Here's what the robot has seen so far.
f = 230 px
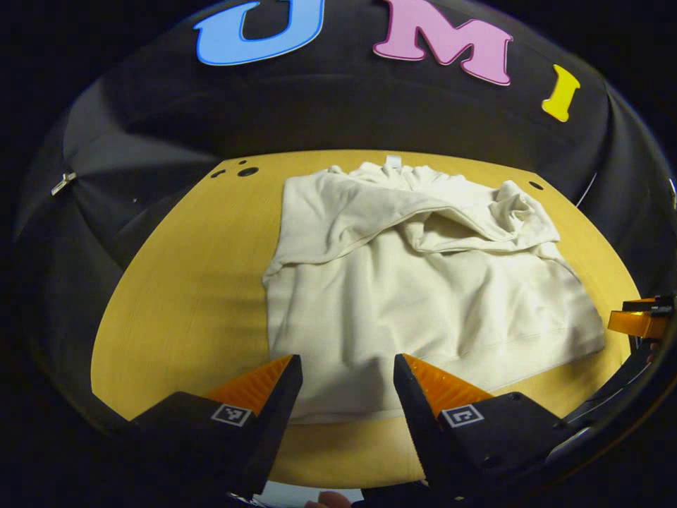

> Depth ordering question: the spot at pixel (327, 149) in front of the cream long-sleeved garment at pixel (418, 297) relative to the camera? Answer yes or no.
no
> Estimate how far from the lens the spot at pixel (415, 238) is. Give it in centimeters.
~25.6 centimeters
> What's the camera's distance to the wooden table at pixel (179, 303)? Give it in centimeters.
~23.0 centimeters
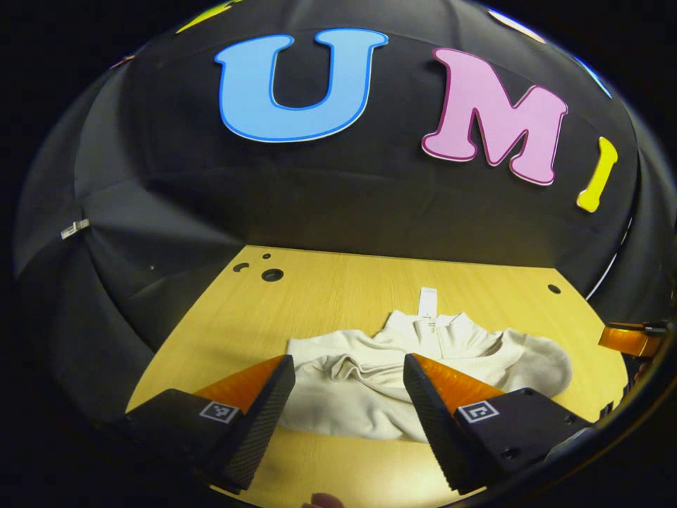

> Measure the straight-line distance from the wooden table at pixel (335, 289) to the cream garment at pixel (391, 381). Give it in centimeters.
~25.8 centimeters
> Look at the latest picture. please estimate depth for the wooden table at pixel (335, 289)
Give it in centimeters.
~48.4 centimeters
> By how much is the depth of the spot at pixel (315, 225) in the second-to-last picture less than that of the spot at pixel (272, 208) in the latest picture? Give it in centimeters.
13.3 centimeters
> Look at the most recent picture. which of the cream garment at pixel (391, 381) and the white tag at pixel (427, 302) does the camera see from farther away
the white tag
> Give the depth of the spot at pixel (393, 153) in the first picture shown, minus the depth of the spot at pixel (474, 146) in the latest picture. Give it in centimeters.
27.9 centimeters
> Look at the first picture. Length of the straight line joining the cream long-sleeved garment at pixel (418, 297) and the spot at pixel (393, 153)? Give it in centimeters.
~50.6 centimeters
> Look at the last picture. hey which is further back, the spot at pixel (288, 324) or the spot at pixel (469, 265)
the spot at pixel (469, 265)
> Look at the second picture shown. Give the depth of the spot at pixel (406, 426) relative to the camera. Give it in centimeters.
~19.2 centimeters
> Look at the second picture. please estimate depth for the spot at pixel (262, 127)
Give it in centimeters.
~26.9 centimeters
